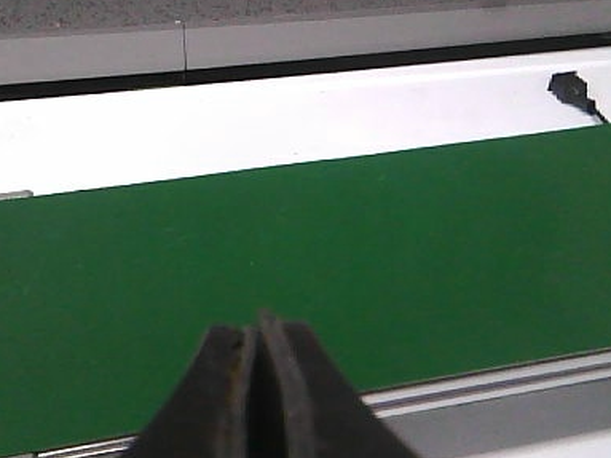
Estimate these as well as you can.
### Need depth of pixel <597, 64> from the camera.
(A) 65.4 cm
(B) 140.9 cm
A

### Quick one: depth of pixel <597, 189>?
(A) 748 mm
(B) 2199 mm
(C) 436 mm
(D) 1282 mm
C

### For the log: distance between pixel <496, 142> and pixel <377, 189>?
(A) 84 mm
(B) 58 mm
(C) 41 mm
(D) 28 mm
A

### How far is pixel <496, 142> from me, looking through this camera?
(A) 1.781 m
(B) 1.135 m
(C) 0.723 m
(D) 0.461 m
D

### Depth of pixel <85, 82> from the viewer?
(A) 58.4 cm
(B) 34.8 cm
A

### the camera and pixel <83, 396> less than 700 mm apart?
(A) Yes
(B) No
A

